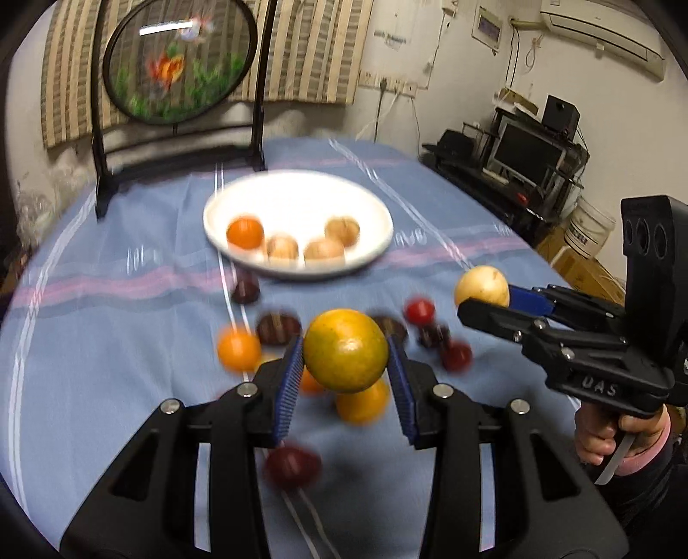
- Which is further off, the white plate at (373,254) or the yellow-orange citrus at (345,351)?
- the white plate
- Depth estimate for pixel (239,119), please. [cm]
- 93.2 cm
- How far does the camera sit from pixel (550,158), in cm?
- 100.9 cm
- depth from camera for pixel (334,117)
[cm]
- 109.1 cm
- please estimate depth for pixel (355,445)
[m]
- 0.166 m
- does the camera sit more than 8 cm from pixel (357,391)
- yes
